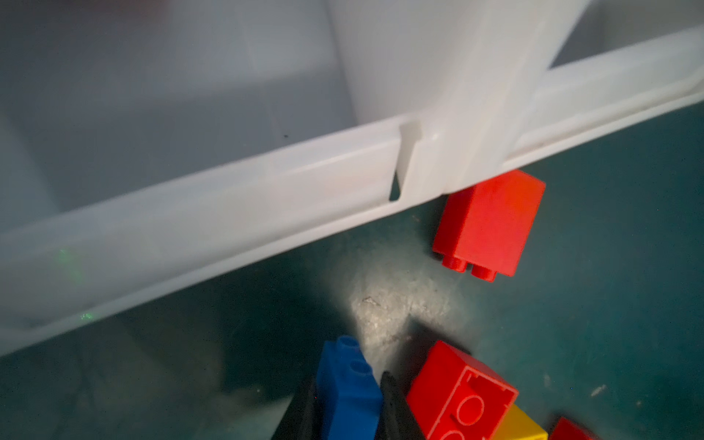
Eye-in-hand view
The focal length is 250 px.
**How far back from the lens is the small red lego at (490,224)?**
3.9 in

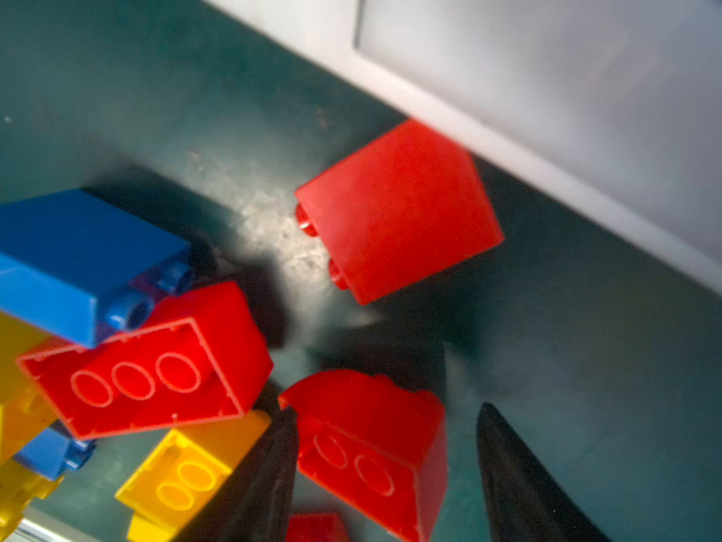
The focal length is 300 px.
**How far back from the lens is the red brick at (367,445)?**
3.3 in

